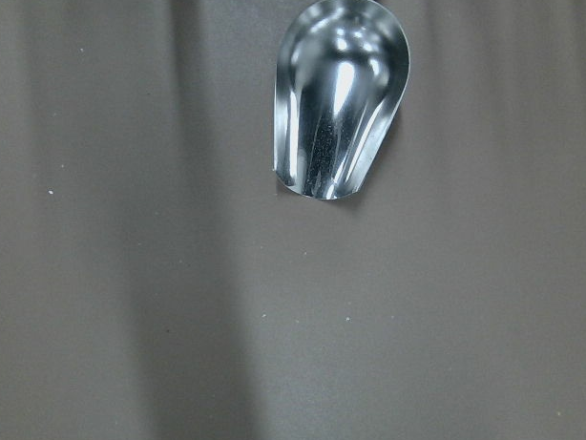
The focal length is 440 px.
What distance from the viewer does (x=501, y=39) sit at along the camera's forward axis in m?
0.352

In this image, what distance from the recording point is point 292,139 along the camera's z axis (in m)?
0.340

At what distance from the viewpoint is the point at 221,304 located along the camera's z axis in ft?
1.169

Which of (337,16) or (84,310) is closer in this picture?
(337,16)

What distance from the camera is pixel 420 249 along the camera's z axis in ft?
1.164

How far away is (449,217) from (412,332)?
0.320 ft

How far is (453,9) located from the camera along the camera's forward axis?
352mm

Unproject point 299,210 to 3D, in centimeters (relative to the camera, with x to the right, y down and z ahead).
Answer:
(0.5, -0.8, 35.5)

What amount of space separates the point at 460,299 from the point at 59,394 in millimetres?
333

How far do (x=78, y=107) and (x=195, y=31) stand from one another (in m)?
0.112

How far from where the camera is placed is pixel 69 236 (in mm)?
356

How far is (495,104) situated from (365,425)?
0.278 meters

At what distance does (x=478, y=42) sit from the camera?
352 millimetres

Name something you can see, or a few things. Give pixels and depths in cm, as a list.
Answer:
- metal scoop [339,96]: 32.9 cm

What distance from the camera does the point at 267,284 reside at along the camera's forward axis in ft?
1.168

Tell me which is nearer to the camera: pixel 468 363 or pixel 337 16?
pixel 337 16

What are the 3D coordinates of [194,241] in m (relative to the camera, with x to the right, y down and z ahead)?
(-0.080, 0.018, 0.356)

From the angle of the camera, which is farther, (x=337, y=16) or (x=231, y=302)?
(x=231, y=302)
